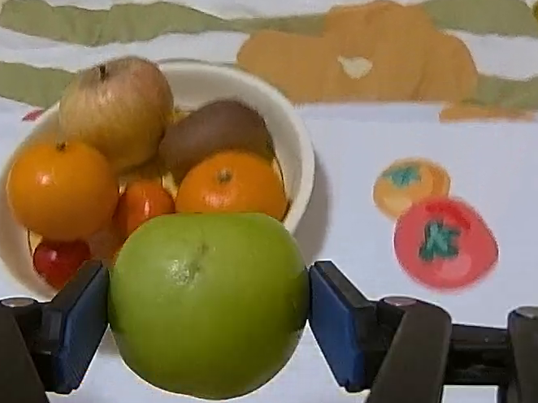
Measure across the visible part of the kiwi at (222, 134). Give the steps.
Physical size ≈ 6.5 cm
Edges: (159, 150), (265, 124)
Apparent size = √((265 − 159)² + (150 − 124)²) = 109 px
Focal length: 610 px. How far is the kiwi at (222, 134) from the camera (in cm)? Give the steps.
Distance from the camera = focal length × physical size / apparent size = 610 × 6.5 / 109 = 36.4 cm
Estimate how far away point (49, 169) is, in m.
0.309
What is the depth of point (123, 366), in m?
0.298
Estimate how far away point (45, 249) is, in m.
0.323
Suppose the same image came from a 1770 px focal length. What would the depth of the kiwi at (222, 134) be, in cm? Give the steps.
Distance from the camera = focal length × physical size / apparent size = 1770 × 6.5 / 109 = 105.6 cm
